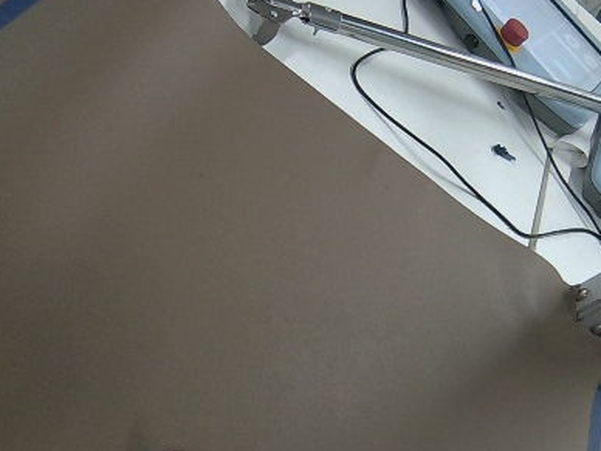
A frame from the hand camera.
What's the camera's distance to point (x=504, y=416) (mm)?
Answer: 390
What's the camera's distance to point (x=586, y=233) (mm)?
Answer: 739
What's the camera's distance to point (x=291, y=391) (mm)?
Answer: 329
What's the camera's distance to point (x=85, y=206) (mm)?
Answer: 325
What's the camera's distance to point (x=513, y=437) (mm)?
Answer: 385
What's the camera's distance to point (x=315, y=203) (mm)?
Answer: 401
